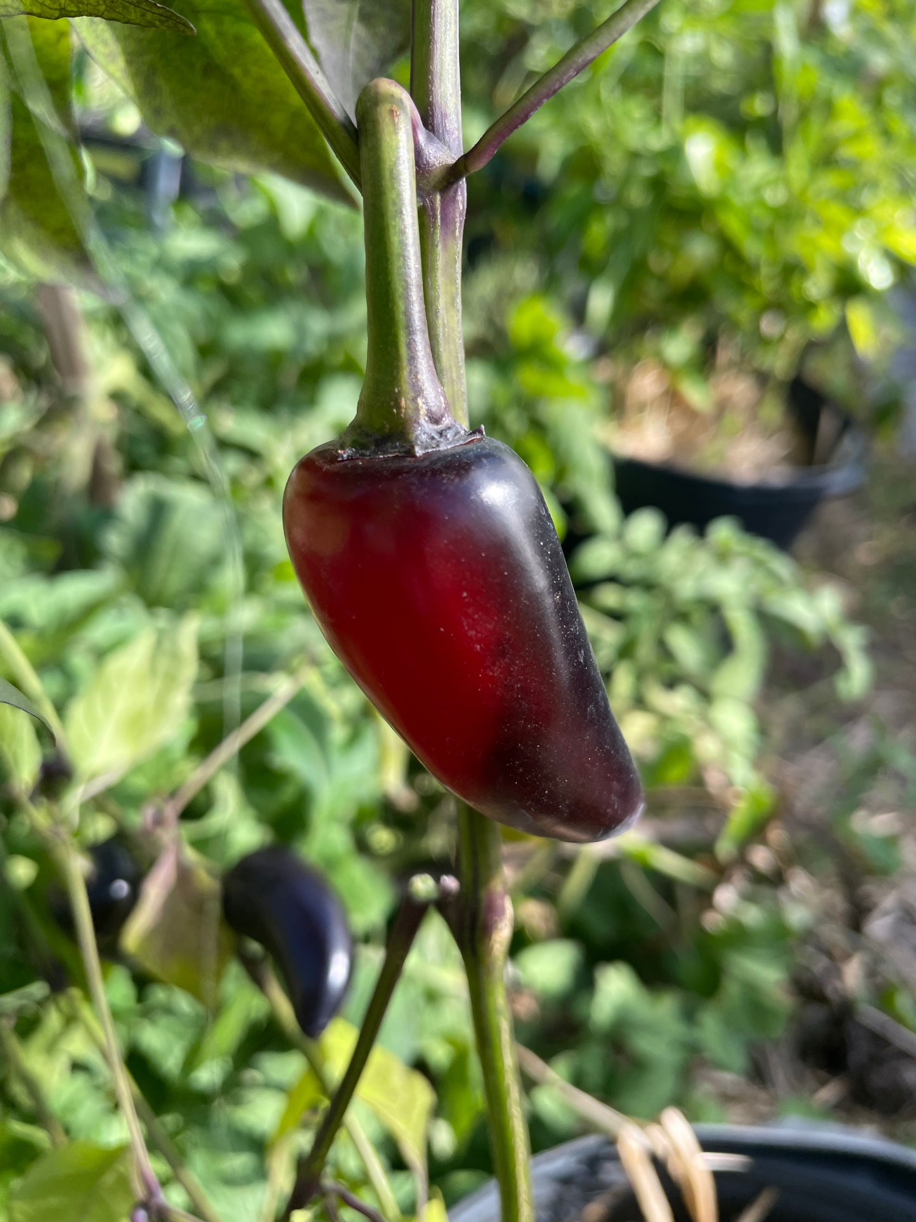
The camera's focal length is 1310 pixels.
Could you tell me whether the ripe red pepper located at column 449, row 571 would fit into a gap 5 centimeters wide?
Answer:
yes
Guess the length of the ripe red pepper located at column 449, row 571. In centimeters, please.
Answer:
About 8.5 centimeters.
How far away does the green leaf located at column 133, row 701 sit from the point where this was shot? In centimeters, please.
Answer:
Estimated at 27.0 centimeters.
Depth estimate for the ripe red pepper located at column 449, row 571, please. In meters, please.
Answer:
0.144 meters from the camera.
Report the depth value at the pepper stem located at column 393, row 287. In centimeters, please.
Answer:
Approximately 13.9 centimeters.
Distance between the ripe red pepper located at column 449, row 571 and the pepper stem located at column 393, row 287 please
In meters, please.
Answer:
Best guess: 0.031 meters.
